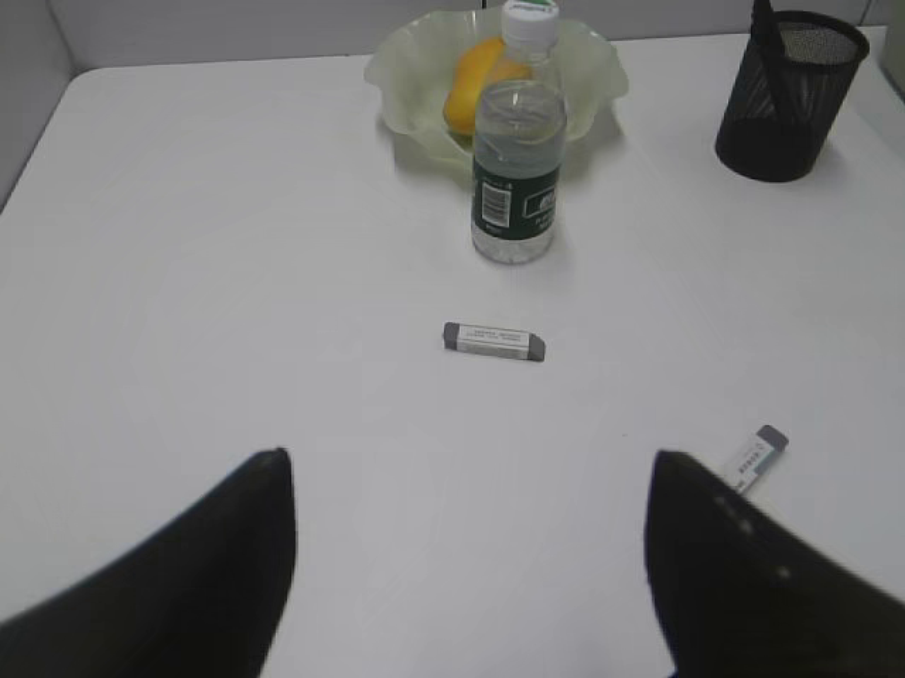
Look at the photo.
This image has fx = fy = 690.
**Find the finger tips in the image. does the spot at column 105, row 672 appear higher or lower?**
Lower.

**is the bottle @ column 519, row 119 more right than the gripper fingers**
Yes.

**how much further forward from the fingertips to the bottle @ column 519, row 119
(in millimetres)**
327 mm.

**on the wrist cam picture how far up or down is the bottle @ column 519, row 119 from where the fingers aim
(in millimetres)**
Up 35 mm.

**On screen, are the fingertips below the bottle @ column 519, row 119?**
Yes.

